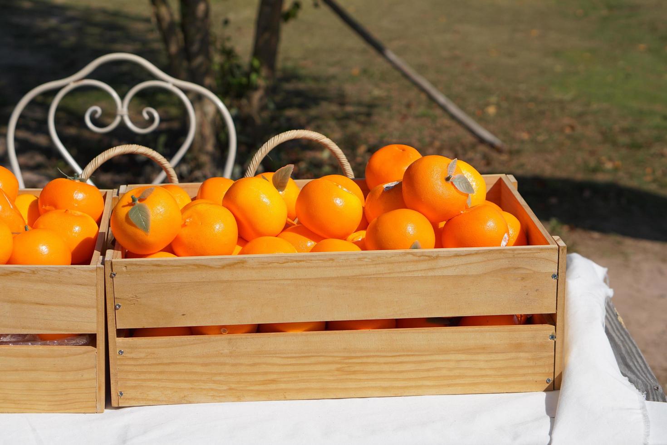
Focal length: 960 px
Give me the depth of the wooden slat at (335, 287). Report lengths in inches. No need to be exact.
I'd estimate 41 in.
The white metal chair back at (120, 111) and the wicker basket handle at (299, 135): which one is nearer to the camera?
The wicker basket handle is nearer the lens.
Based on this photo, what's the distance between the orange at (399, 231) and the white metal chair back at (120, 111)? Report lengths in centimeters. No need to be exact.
Looks like 70 cm.
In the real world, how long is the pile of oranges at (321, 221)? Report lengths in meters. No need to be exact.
Looks like 0.46 m.
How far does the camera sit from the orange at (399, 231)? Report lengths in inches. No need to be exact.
It's roughly 42 in from the lens.
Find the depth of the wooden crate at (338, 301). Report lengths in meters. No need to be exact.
The depth is 1.05 m.
